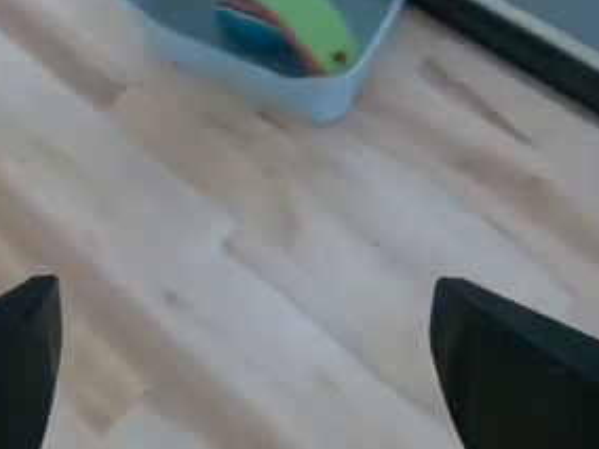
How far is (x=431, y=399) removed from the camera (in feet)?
1.545

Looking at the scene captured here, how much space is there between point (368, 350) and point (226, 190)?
154 millimetres

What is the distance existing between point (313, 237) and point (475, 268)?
4.43 inches

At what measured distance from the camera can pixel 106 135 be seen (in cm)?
53.5

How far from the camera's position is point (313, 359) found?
1.571 ft

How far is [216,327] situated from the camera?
48.6 cm

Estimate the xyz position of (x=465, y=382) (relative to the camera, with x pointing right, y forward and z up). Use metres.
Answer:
(0.023, 0.103, -0.022)

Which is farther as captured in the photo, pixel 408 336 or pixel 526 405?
pixel 408 336

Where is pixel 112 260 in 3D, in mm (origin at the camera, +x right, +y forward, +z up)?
(-141, 502, -27)

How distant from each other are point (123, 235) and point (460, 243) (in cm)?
24.4

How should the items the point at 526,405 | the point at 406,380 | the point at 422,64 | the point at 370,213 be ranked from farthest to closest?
1. the point at 422,64
2. the point at 370,213
3. the point at 406,380
4. the point at 526,405

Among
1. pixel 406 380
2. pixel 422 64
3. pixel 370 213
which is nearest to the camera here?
pixel 406 380

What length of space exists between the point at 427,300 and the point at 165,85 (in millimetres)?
262

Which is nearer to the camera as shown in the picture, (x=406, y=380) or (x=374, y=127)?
(x=406, y=380)

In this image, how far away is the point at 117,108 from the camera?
54.2 centimetres

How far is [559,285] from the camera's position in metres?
0.495

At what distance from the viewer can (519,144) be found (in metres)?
0.528

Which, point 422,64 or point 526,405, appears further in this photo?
point 422,64

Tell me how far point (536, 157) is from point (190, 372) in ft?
0.958

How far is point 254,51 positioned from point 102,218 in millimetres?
176

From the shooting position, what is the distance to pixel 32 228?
1.673 ft

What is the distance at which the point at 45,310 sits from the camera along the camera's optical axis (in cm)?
9.2

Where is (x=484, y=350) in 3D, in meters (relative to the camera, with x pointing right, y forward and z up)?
(0.024, 0.097, -0.017)
